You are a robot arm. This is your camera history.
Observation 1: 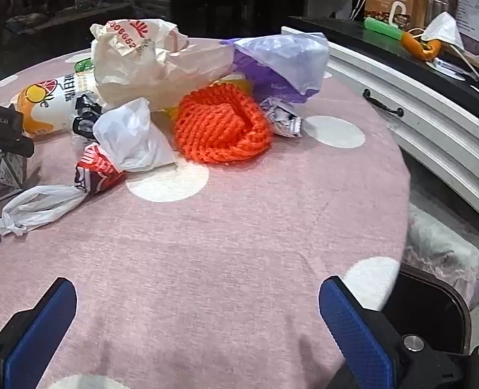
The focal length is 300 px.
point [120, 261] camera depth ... 17.8 centimeters.
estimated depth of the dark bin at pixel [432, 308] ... 37.3 centimeters.
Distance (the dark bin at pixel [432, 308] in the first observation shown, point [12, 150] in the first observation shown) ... 56.4 centimeters.
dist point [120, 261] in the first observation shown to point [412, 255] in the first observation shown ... 61.1 centimeters.
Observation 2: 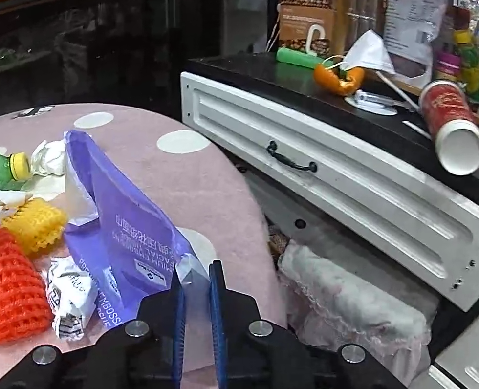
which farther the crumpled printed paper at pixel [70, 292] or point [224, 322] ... The crumpled printed paper at pixel [70, 292].
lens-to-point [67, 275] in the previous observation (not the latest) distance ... 16.6 centimeters.
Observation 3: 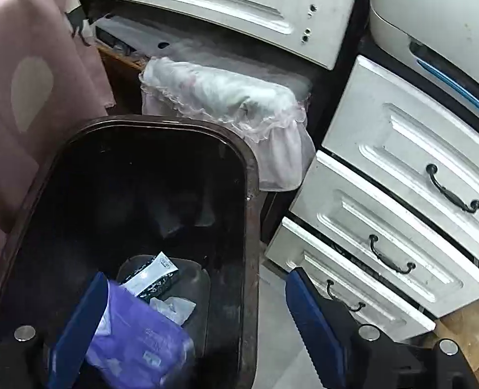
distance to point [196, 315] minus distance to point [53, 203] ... 20.5 centimeters.
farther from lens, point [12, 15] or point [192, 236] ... Point [192, 236].
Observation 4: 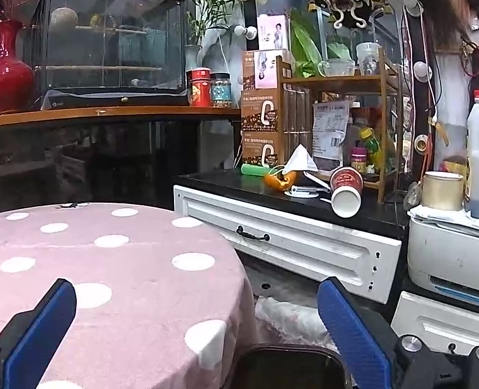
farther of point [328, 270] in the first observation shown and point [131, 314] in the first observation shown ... Point [328, 270] in the first observation shown.
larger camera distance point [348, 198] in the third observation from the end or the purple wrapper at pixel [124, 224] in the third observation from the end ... Point [348, 198] in the third observation from the end.
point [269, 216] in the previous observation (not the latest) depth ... 75.4 centimeters.
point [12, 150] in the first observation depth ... 19.8 centimeters.
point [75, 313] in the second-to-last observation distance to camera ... 8.0 centimeters.
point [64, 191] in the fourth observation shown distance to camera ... 179.2 centimeters.
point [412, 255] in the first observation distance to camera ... 57.1 centimeters.
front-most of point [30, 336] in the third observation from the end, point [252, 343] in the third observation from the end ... Point [252, 343] in the third observation from the end.
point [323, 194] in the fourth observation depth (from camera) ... 81.9 centimeters.
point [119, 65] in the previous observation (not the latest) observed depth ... 67.0 centimeters.
